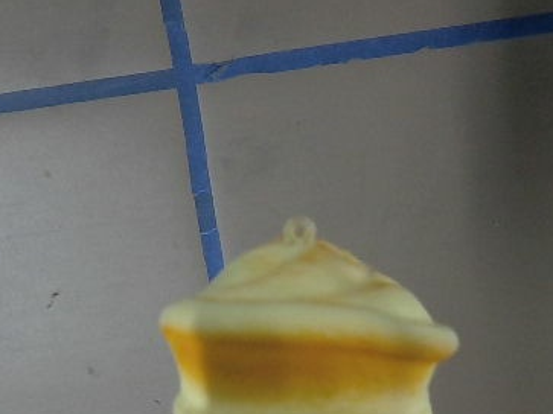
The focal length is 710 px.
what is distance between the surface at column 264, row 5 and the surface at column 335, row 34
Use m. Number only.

0.038

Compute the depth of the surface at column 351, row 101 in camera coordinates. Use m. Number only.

0.371

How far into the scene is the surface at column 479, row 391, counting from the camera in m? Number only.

0.421

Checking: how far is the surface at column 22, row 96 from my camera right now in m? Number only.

0.365

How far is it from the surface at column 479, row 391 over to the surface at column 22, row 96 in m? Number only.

0.307

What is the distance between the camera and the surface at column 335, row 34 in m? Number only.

0.361

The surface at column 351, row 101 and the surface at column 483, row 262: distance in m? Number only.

0.118

